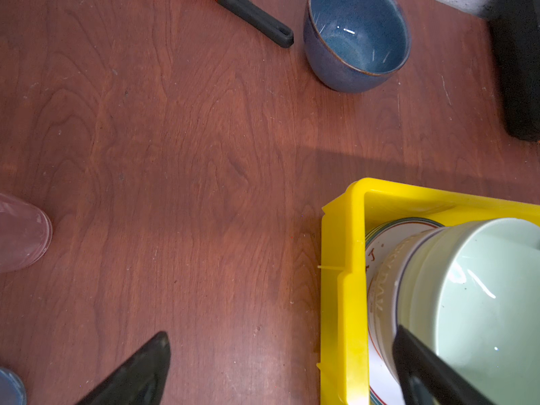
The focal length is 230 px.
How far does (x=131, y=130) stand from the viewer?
265mm

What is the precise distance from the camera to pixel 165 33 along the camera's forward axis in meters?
0.298

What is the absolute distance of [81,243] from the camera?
232mm

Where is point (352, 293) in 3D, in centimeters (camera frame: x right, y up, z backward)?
(6.4, -6.7, -17.1)

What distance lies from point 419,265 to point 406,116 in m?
0.278

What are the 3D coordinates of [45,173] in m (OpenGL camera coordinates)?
(-0.221, 0.026, -0.240)

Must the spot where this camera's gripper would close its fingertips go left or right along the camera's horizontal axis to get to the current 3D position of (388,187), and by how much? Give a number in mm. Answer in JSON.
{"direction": "right", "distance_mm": 102}

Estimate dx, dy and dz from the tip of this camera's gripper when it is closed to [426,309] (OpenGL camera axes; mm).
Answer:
(98, -12, -48)

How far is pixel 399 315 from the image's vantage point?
0.163 m

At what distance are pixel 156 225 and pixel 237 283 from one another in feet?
0.342

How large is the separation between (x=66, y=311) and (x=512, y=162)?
660 millimetres

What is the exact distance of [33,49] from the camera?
263 millimetres

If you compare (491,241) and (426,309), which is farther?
(491,241)

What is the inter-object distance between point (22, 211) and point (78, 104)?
0.387ft

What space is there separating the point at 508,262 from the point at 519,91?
1.245ft

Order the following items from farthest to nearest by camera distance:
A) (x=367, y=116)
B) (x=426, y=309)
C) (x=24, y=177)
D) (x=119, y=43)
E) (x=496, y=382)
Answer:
(x=367, y=116)
(x=119, y=43)
(x=24, y=177)
(x=496, y=382)
(x=426, y=309)

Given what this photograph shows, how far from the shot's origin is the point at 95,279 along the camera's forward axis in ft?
0.746

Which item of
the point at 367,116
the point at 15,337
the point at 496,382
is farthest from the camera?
the point at 367,116

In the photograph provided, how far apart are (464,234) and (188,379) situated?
0.269 meters

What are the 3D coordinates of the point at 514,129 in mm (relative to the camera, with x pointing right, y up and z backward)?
(434, 121, -382)

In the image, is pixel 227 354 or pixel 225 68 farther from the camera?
pixel 225 68

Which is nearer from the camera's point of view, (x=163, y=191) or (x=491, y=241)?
(x=491, y=241)

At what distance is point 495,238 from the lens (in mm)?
172

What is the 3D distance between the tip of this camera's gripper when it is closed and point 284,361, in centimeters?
18.5

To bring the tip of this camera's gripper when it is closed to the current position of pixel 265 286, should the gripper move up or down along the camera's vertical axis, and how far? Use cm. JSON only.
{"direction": "down", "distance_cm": 3.5}

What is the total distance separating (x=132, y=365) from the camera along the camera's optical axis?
0.242 ft

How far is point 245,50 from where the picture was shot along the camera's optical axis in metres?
0.317
